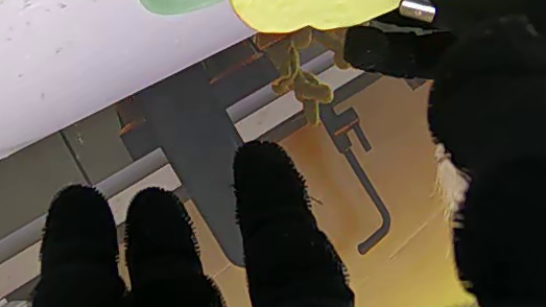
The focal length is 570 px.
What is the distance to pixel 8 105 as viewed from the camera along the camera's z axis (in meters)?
0.344

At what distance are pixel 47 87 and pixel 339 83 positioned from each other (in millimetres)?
421

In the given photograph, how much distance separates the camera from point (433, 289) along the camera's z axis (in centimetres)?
74.1

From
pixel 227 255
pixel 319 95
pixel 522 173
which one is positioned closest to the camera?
pixel 522 173

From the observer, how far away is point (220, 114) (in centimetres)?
61.6

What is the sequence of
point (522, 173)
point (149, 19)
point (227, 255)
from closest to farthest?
point (522, 173) < point (149, 19) < point (227, 255)

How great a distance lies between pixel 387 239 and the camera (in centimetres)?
71.9

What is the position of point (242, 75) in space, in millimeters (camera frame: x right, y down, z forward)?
(-36, -87, 637)

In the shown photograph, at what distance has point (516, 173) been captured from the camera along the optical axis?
0.234 ft

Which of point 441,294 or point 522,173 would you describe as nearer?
point 522,173

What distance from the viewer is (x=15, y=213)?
0.496m

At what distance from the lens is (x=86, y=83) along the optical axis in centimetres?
40.7

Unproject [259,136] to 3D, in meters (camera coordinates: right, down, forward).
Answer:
(-0.018, -0.020, 0.642)

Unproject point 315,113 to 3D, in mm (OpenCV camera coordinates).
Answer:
(47, -48, 688)

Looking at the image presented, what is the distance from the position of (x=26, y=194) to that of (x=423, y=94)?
0.512 metres

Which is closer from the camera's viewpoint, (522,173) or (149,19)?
(522,173)

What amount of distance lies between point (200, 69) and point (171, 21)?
0.224 metres

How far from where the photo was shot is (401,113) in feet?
2.478

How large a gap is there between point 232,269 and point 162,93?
7.70 inches

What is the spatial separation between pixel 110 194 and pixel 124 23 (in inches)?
10.08

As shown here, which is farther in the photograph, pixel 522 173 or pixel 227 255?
pixel 227 255

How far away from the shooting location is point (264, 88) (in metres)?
0.652

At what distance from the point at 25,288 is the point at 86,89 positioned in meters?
0.198
